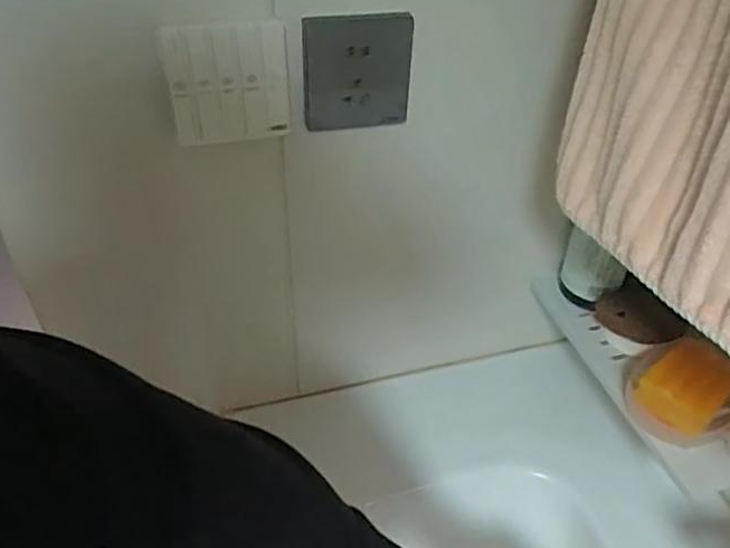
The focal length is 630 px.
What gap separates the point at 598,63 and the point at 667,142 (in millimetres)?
80

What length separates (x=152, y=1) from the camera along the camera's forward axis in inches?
14.66

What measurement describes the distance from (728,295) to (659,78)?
13.4cm

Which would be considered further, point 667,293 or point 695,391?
point 695,391

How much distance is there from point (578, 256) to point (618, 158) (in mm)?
262

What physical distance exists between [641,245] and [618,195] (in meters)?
0.035

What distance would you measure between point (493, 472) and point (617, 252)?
1.113 ft

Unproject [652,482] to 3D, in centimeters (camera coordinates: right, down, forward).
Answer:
(29.4, 21.3, 64.2)

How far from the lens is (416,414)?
2.286ft

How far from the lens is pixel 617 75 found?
0.395m

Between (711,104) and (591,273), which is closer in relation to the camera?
(711,104)

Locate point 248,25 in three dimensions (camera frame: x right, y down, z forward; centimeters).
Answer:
(-8.0, -17.3, 43.6)

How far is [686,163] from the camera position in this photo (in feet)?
1.176

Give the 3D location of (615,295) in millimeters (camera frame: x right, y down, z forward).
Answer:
(261, 22, 647)

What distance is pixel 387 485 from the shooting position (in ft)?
2.158

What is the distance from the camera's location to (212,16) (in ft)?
1.346

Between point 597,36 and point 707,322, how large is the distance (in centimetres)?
19.7

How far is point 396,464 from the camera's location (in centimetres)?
66.7

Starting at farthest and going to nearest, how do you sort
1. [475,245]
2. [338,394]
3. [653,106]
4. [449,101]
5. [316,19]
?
1. [338,394]
2. [475,245]
3. [449,101]
4. [316,19]
5. [653,106]

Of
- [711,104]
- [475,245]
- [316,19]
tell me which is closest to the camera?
[711,104]

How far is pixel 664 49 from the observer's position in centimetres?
36.2

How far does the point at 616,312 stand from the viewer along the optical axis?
0.608m

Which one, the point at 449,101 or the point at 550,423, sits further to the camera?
the point at 550,423
